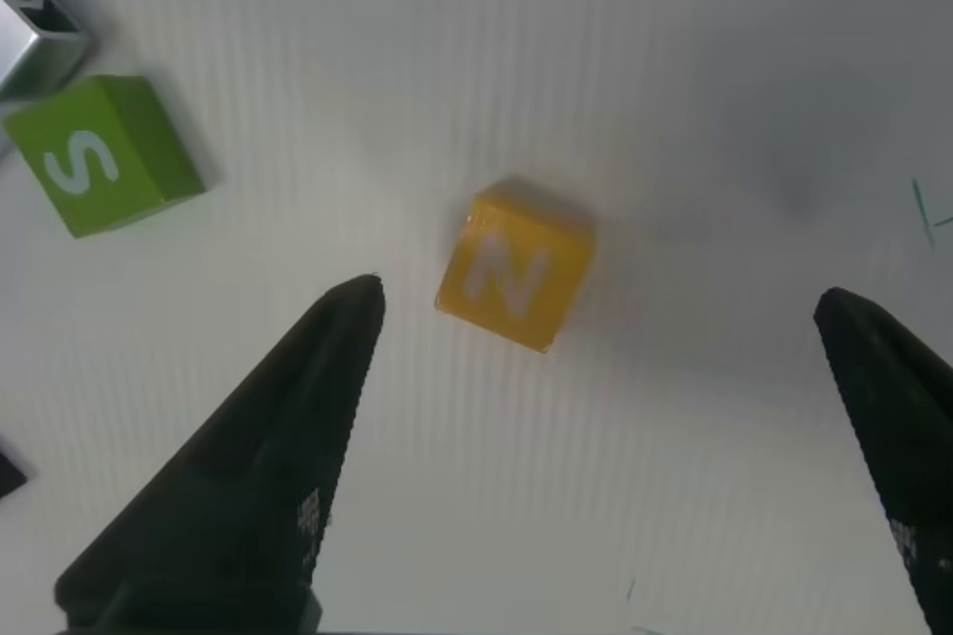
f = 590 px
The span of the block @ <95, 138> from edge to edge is 1.2 inches.
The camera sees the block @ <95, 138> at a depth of 5.1 inches.
